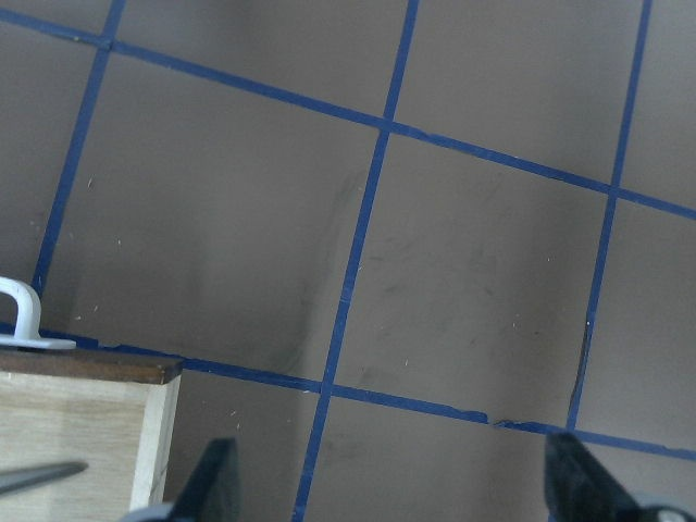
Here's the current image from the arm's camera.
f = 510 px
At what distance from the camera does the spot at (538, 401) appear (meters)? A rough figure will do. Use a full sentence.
The spot at (538, 401) is at a depth of 0.47 m.
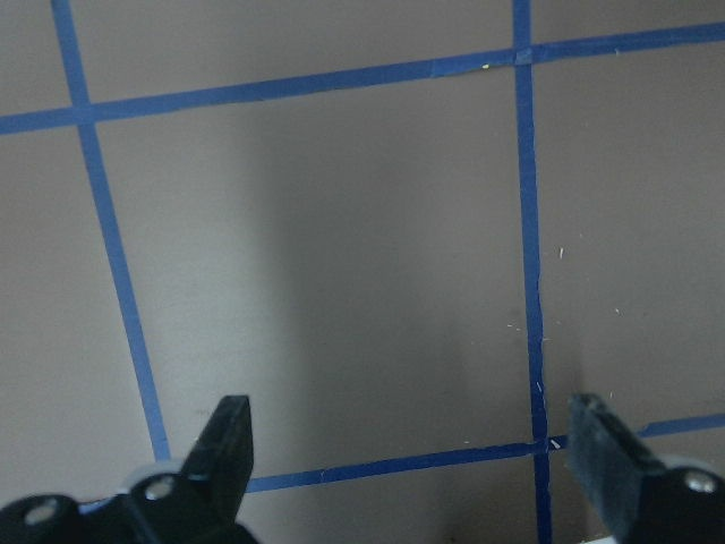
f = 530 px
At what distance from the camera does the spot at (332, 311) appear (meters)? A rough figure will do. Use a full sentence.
The spot at (332, 311) is at a depth of 0.32 m.
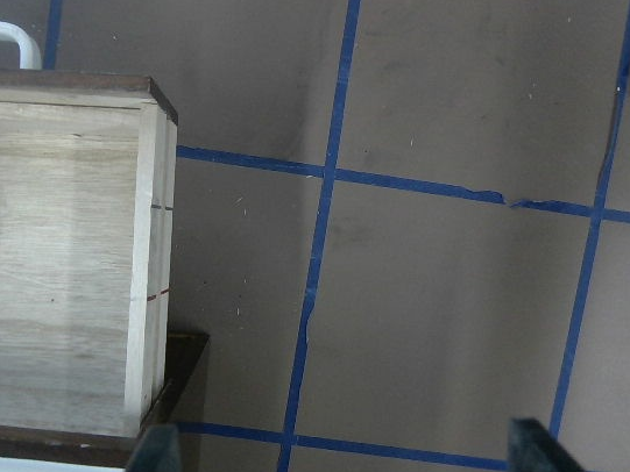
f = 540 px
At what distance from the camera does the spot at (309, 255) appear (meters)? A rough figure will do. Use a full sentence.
The spot at (309, 255) is at a depth of 0.47 m.
